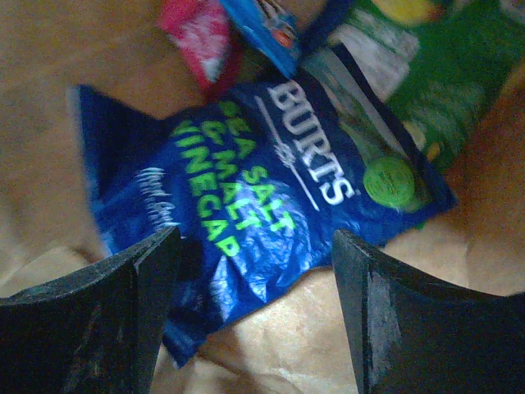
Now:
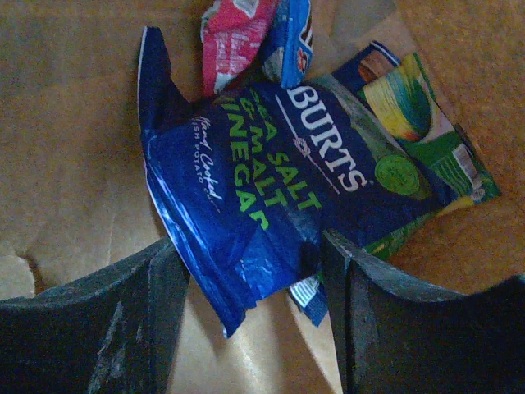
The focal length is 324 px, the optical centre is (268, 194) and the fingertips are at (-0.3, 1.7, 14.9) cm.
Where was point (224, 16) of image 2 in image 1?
[167, 15]
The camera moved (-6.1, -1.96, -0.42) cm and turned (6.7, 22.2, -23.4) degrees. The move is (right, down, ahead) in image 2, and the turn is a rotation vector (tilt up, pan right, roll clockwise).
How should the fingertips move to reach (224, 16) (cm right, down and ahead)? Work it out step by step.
In image 1: (167, 15)
Lens distortion: small
Corrected for the turn = (167, 15) rotated by (-6.7, -22.2, 23.4) degrees = (108, -17)
Disparity in x = 108 - 224 = -116 px
Pixels from centre = 108 - 268 = -160 px
Depth = (focal length * move right - pixels from centre * move ahead) / disparity = (324 * (-6.1) - (-160) * (-0.42)) / (-116) = (-1976.4 - 67.2) / (-116) = -2043.6 / (-116) = 17.6 cm
Right of the camera = (x - centre x) * depth / focal length = (224 - 268) * 17.6 / 324 = -2.4 cm
Down from the camera = (y - centre y) * depth / focal length = (16 - 194) * 17.6 / 324 = -9.7 cm
From the fingertips = (right, down, depth) - fingertips = (-2.4, -9.7, 17.6) - (-0.3, 1.7, 14.9) = (-2.1, -11.4, 2.7) cm
Would closing now pinch that exact spot? no
